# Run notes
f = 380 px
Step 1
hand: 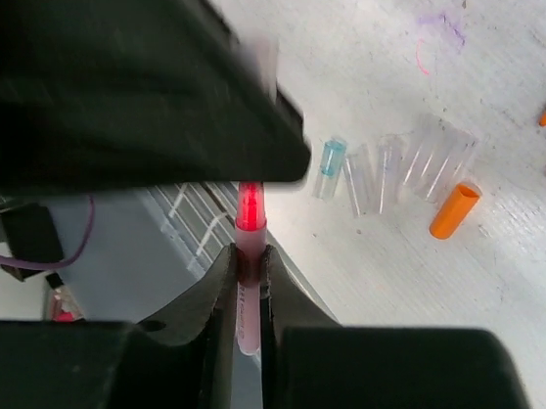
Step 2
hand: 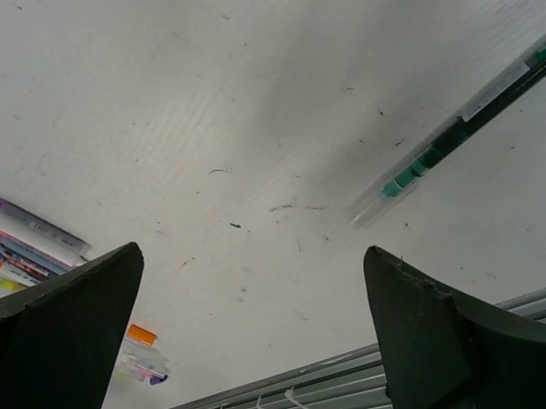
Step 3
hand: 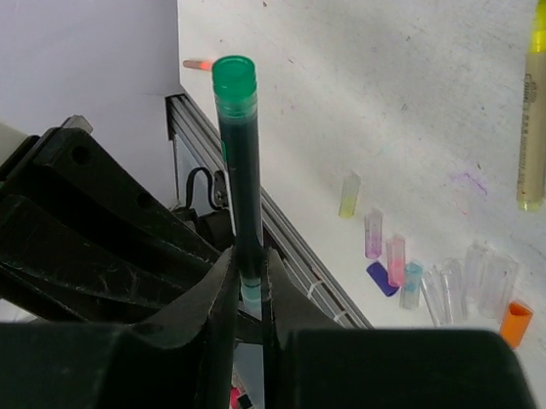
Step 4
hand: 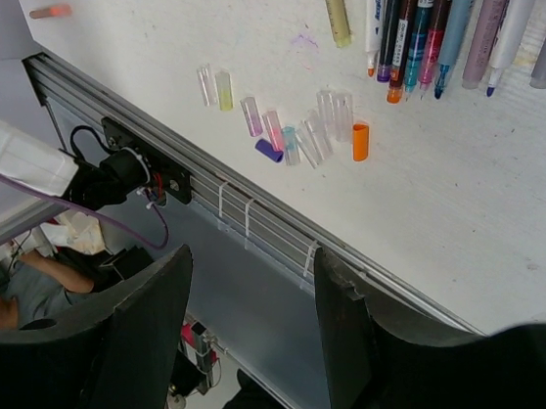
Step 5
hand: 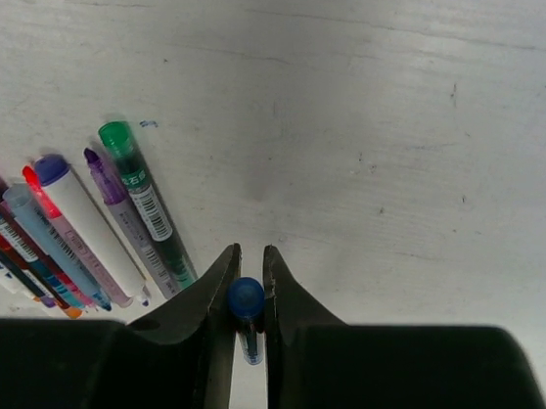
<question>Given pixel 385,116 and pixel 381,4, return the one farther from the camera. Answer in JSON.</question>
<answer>{"answer": "pixel 385,116"}</answer>
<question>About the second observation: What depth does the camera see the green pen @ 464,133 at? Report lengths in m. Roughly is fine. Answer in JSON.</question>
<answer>{"answer_m": 0.17}</answer>
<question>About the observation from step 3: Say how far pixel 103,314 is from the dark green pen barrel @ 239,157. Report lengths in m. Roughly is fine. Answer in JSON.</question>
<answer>{"answer_m": 0.12}</answer>
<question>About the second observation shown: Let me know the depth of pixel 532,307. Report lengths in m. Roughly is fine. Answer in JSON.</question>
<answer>{"answer_m": 0.24}</answer>
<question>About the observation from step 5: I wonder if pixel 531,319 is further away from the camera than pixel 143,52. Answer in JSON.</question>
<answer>{"answer": true}</answer>
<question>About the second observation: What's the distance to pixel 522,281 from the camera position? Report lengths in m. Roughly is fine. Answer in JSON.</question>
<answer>{"answer_m": 0.23}</answer>
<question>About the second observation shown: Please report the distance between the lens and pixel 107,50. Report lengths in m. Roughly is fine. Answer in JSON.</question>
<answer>{"answer_m": 0.21}</answer>
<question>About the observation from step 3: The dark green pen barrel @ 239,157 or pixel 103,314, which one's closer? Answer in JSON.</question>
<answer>{"answer": "dark green pen barrel @ 239,157"}</answer>
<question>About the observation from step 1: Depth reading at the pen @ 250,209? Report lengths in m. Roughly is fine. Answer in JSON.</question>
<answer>{"answer_m": 0.13}</answer>
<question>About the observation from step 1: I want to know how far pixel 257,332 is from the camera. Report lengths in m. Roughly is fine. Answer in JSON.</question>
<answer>{"answer_m": 0.16}</answer>
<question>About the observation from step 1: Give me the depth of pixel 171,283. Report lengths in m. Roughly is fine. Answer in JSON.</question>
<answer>{"answer_m": 0.46}</answer>
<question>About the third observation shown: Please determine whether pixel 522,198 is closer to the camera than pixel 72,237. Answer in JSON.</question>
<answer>{"answer": false}</answer>
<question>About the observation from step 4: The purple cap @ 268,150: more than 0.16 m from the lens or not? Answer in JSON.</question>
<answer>{"answer": true}</answer>
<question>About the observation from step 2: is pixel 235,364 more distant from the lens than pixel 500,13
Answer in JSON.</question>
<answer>{"answer": true}</answer>
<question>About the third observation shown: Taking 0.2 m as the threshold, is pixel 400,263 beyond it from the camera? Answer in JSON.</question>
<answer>{"answer": true}</answer>
